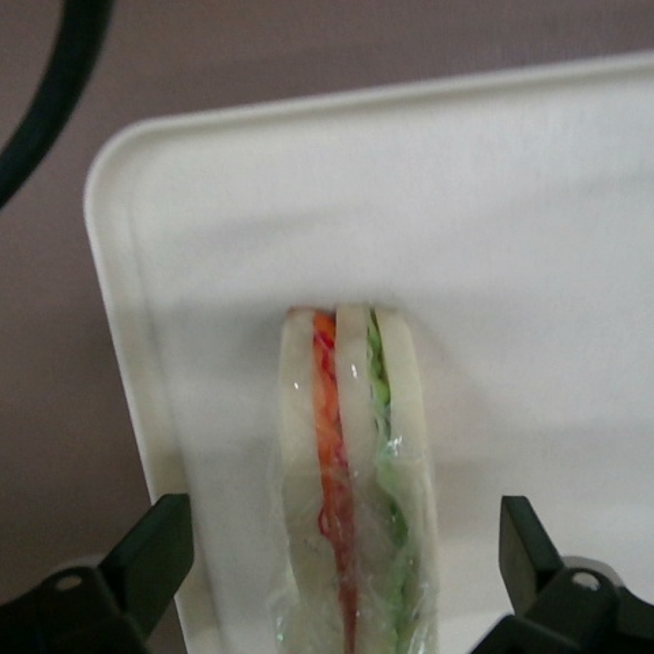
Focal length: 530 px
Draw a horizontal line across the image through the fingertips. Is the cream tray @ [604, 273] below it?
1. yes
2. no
2.
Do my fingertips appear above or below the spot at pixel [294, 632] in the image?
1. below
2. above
2.
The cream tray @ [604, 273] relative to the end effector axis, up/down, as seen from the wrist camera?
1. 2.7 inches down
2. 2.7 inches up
2.
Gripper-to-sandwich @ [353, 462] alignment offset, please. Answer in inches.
0.0 inches to the right; 0.4 inches up.
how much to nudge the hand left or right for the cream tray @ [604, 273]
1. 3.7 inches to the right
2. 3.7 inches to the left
1.
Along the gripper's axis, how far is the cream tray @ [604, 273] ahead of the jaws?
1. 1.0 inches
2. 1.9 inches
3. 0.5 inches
2.
